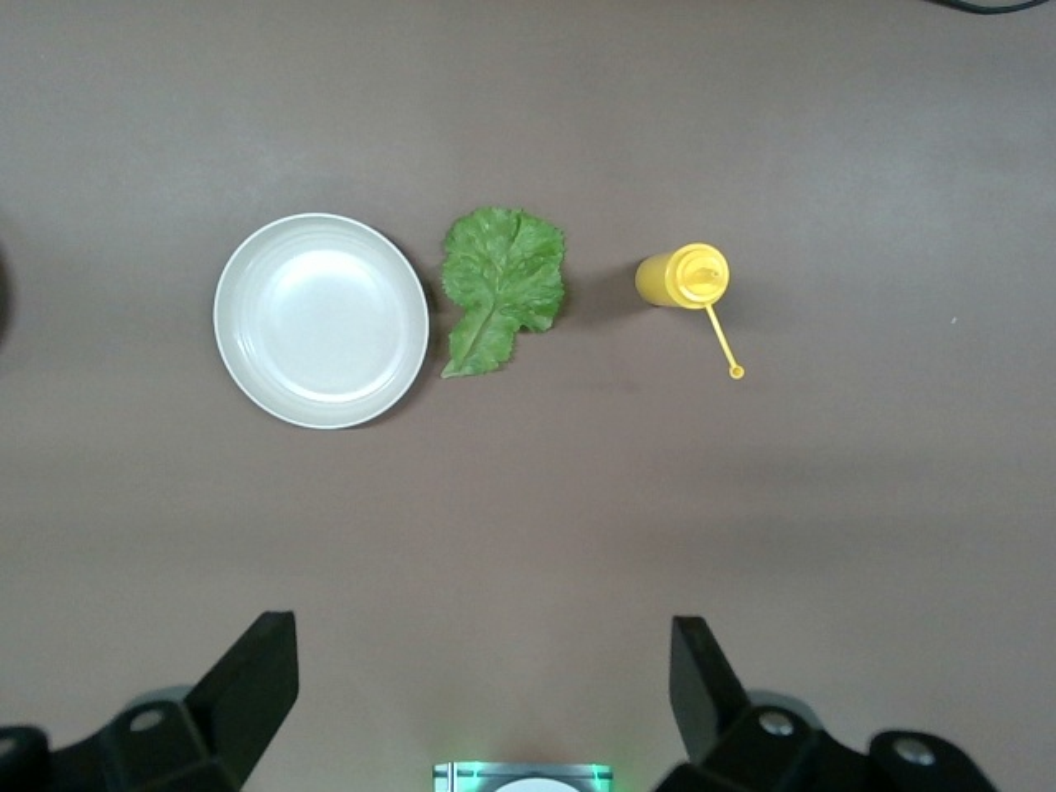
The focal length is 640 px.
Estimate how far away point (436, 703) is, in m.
0.681
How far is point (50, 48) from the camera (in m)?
0.573
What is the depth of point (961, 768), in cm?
9.3
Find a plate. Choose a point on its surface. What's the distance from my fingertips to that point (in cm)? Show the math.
Where the fingertips would meet: at (489, 631), depth: about 16.4 cm
Plate: at (322, 322), depth: about 60.9 cm
Forward = object depth - fingertip depth = 60.9 - 16.4 = 44.5 cm
Right of the fingertips: about -18.9 cm
Down from the fingertips: about -13.2 cm
Distance = sqrt(forward^2 + right^2 + down^2) = sqrt(44.5^2 + (-18.9)^2 + (-13.2)^2) = 50.1 cm
